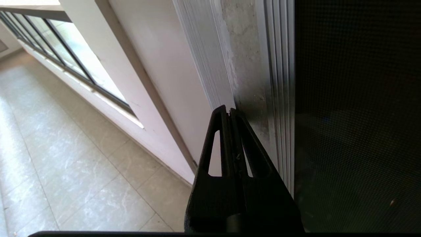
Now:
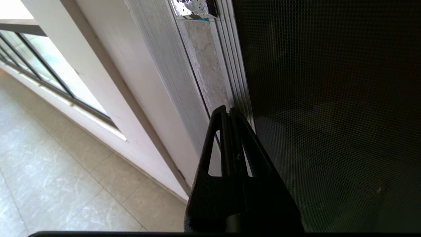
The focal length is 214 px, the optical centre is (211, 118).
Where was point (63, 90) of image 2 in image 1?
[85, 76]
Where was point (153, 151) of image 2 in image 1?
[169, 140]
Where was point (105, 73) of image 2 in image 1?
[126, 60]
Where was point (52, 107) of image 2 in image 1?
[74, 92]
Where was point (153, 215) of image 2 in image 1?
[166, 202]
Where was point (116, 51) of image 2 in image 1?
[138, 38]
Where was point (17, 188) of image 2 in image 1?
[42, 167]
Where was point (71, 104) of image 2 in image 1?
[92, 91]
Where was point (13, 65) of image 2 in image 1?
[40, 51]
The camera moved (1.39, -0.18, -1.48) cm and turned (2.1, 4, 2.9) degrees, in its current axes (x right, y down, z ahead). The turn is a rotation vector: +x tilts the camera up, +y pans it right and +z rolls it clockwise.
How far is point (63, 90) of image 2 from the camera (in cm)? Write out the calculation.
In image 1: (85, 76)
Lens distortion: small
Corrected for the turn = (85, 76) rotated by (-2.1, -4, -2.9) degrees = (63, 89)
Disparity in y = 89 - 90 = -1 px, too small to triangulate
Depth by eye: about 204.6 cm
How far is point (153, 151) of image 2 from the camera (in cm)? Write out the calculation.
In image 1: (169, 140)
Lens distortion: small
Corrected for the turn = (169, 140) rotated by (-2.1, -4, -2.9) degrees = (154, 151)
Disparity in x = 154 - 153 = 1 px, too small to triangulate
Depth by eye: about 107.8 cm
